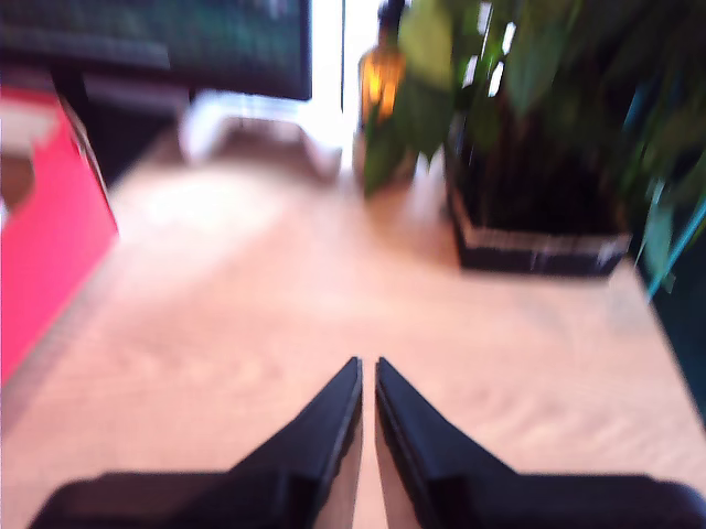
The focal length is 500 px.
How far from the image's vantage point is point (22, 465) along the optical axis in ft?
0.90

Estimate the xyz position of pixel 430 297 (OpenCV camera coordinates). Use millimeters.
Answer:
(53, 24, 374)

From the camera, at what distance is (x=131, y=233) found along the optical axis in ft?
1.35

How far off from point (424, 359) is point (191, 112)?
0.33m

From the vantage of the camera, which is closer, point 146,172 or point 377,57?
point 377,57

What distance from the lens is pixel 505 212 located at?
1.374ft

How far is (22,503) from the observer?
26.1cm

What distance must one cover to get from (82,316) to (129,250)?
68 millimetres

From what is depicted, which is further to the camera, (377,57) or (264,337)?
(377,57)

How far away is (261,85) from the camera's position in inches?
13.23

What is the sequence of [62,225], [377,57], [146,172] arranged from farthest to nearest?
[146,172], [377,57], [62,225]

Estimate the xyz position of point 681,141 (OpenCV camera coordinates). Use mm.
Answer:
(180, -69, 282)

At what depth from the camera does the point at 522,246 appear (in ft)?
1.19

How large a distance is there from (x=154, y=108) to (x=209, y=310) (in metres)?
0.29

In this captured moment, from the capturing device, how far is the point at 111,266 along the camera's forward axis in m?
0.38

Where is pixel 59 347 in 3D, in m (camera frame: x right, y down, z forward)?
(-0.196, 0.055, 0.330)

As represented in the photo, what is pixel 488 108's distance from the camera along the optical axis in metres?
0.34

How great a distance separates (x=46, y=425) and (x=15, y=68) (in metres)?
0.26

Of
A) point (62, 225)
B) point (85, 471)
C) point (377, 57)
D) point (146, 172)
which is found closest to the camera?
point (85, 471)

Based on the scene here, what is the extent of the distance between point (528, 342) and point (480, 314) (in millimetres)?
38

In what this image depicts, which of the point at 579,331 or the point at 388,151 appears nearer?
the point at 579,331

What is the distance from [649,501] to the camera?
0.175ft

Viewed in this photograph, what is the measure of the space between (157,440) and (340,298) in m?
0.15
